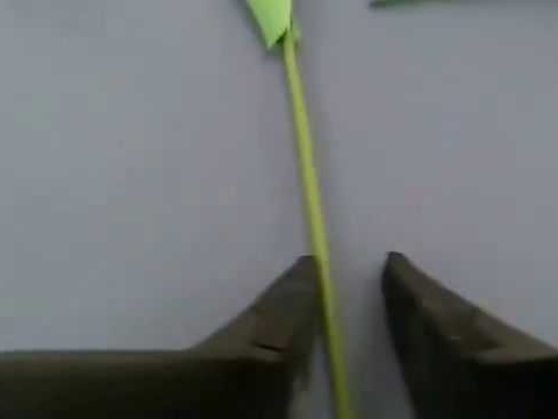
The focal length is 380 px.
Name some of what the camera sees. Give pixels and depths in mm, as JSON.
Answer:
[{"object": "stem", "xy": [310, 175], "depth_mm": 104}]

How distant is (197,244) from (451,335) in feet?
0.214

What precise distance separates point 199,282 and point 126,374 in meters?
0.061

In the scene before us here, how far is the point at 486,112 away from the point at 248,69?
2.91 inches

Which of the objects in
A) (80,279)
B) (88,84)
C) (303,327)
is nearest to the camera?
(303,327)

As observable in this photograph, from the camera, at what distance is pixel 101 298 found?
0.090 meters

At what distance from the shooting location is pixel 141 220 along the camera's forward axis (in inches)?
4.08

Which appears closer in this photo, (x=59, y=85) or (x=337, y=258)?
(x=337, y=258)

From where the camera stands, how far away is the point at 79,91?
0.393 feet

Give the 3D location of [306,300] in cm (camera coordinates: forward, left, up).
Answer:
(7.8, -0.6, -1.9)

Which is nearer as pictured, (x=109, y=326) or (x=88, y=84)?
(x=109, y=326)

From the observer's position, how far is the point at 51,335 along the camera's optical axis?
90mm

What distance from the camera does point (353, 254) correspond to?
97 mm

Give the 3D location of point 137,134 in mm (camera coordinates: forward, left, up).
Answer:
(112, 40, 22)

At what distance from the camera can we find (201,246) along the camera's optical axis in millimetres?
100

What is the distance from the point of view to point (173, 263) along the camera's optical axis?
0.098 metres

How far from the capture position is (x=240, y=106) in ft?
0.371
